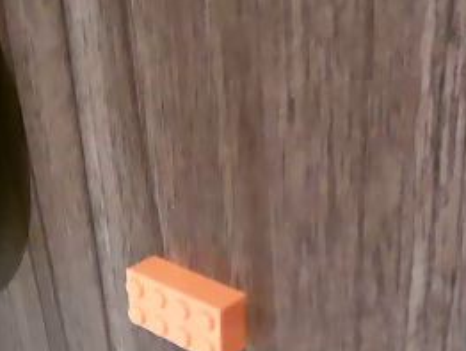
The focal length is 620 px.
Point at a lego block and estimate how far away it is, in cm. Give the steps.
Pixel: (184, 307)
Edges: (127, 285), (245, 334)
Size in pixels = sqrt((245 - 127)^2 + (334 - 285)^2) = 128 px
Physical size: about 3.6 cm
Distance = focal length * physical size / size in pixels = 620 * 3.6 / 128 = 17.4 cm
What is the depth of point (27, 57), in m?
0.183
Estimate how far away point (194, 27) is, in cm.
14.0
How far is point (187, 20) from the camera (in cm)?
14.1
